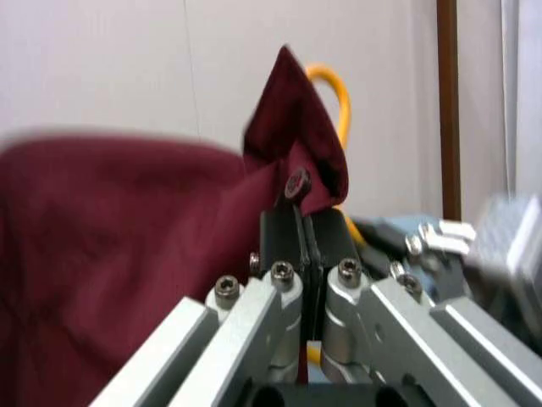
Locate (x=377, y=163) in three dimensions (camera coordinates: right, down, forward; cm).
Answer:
(35.0, -10.2, 87.9)

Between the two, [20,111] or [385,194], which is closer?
[20,111]

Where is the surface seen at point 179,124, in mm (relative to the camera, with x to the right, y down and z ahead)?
(-235, -160, 719)

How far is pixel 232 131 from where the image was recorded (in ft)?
2.476

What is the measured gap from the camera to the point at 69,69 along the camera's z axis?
2.111 ft

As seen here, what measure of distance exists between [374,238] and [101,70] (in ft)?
2.316

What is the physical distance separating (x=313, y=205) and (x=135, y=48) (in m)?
0.706

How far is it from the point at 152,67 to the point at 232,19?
231 mm

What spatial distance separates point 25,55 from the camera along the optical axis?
619 mm

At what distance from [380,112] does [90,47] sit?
0.816 meters

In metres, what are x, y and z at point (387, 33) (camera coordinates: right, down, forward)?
(0.373, -0.403, 0.851)

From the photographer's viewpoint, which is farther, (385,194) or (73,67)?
(385,194)

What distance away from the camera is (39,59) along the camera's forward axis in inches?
24.66

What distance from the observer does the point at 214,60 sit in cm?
72.8

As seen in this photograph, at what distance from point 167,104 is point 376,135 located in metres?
0.628

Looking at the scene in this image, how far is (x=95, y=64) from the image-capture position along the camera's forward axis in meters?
0.657

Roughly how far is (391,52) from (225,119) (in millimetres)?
552

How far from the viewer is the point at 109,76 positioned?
2.190ft

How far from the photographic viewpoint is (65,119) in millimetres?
649

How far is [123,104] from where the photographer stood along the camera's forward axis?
68.0 cm

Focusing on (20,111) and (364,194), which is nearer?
(20,111)
